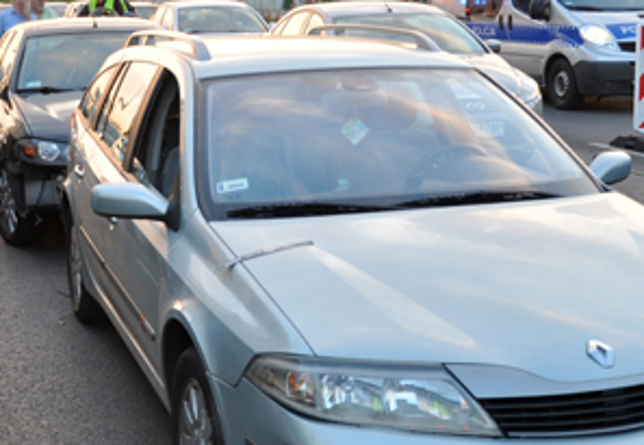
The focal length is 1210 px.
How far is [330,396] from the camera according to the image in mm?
3067

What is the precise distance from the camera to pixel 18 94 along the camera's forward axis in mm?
9175

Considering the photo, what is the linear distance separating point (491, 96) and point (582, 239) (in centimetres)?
119

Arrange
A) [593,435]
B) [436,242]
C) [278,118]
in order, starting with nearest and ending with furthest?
[593,435], [436,242], [278,118]

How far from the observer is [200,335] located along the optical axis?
11.7ft

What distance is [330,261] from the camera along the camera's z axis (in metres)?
3.55

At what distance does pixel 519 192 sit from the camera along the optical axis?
422 cm

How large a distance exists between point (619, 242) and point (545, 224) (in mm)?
252

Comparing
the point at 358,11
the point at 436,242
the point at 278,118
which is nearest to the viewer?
the point at 436,242

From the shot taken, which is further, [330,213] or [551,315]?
[330,213]

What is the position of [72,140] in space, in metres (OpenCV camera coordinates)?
(-1.30, -0.43, 6.44)

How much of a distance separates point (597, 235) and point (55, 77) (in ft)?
21.0

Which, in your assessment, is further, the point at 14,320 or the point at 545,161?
the point at 14,320

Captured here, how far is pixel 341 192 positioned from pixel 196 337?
81cm

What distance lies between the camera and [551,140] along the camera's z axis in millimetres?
4645

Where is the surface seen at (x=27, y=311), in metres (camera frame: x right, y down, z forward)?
(-1.64, 0.49, 6.86)

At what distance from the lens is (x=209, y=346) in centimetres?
349

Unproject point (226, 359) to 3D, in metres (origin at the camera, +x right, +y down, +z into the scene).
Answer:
(-0.26, 0.38, 3.37)

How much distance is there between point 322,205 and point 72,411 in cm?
175

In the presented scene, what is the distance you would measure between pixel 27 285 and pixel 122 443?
9.75 feet

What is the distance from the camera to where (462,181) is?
14.0 ft

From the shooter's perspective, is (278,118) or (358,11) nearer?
(278,118)

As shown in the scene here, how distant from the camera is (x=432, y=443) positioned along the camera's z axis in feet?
9.79
